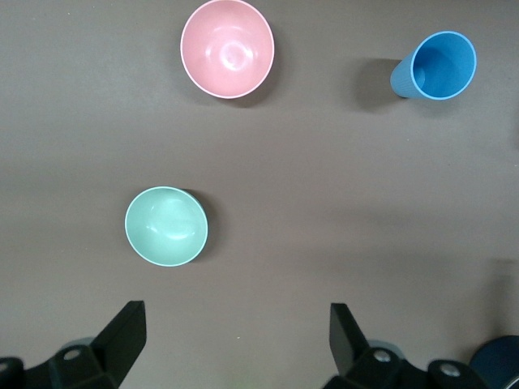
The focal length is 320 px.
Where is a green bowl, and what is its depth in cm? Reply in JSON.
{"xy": [166, 226], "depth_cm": 55.7}
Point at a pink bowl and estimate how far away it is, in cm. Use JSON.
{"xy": [226, 49], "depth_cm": 48.9}
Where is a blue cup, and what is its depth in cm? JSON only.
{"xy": [433, 66], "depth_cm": 46.5}
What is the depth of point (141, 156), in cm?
53.8
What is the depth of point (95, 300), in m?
0.59
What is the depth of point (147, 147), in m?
0.53
